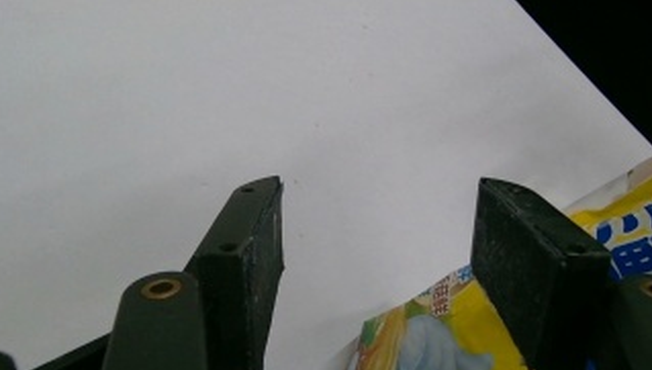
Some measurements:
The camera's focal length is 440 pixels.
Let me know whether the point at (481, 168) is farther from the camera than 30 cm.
Yep
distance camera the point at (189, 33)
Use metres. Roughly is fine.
Estimated at 0.29 m.
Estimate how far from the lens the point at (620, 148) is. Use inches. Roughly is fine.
Around 19 in.
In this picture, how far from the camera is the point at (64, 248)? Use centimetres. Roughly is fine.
About 19 cm from the camera.
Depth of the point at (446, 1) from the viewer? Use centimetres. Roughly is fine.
Looks like 49 cm.
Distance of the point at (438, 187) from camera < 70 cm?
Yep
